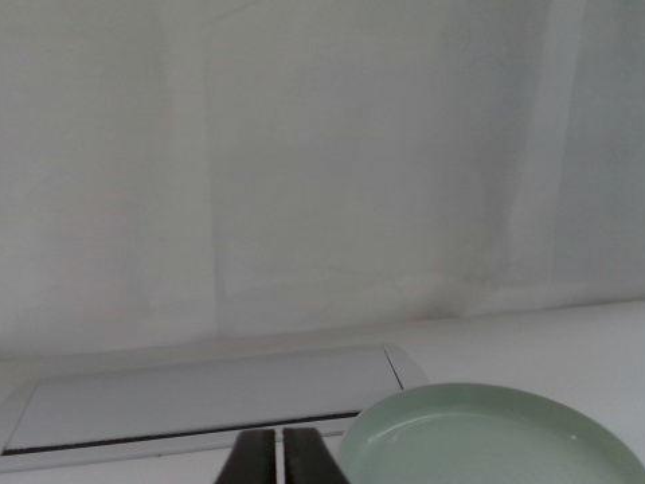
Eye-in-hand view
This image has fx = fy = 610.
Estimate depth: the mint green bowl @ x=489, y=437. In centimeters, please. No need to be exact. Depth: 44 centimeters.
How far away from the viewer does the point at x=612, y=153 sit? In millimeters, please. Depth: 580 millimeters.
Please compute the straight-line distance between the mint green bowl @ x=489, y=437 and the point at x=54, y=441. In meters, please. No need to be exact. The distance is about 0.32 meters.
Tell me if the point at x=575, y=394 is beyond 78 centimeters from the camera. No
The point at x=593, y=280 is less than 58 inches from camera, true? Yes
